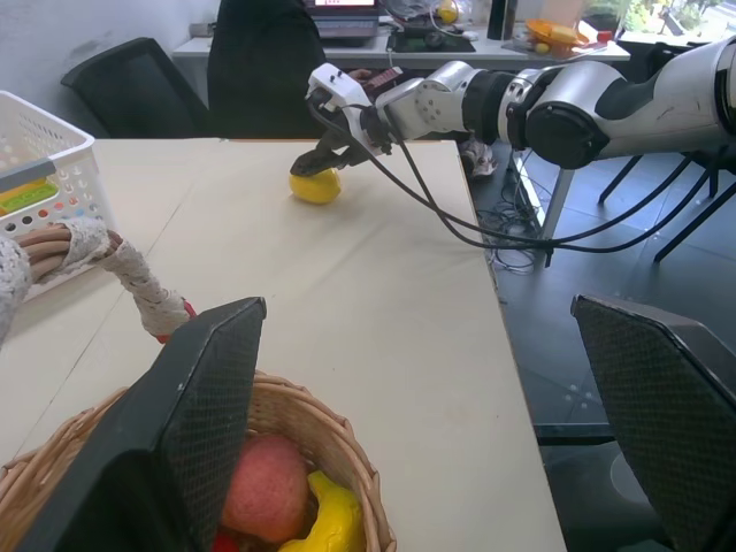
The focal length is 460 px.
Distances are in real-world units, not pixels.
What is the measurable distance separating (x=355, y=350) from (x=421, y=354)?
0.06m

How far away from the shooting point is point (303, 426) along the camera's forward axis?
0.28 m

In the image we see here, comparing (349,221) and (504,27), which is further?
(504,27)

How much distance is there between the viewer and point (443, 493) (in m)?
0.31

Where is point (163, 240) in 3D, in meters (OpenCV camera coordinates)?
(-0.243, -0.043, 0.536)

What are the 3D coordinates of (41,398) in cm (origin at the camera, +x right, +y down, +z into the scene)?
(-27.0, 10.1, 37.0)

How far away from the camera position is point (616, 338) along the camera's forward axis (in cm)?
8.6

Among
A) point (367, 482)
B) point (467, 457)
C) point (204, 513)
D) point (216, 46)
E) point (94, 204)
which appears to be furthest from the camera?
point (216, 46)

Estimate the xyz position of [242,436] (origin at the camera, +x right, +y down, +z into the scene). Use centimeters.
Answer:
(-2.3, 2.9, 8.3)

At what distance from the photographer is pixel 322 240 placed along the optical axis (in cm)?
52.7

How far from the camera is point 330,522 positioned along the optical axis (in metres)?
0.24

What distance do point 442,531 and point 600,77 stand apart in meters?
0.36

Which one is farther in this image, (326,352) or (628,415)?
(326,352)

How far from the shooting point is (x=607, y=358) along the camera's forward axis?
8.7cm

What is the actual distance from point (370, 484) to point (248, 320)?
17.3 centimetres

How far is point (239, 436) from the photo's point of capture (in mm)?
81

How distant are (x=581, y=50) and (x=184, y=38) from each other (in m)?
1.09

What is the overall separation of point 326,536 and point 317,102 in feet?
1.43

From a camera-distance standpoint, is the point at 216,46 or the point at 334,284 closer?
the point at 334,284

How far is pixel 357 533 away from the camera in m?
0.24

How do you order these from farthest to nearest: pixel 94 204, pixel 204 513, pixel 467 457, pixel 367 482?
pixel 94 204 > pixel 467 457 > pixel 367 482 > pixel 204 513

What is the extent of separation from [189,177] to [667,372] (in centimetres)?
67.3

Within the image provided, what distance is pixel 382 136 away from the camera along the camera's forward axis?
50.4 cm
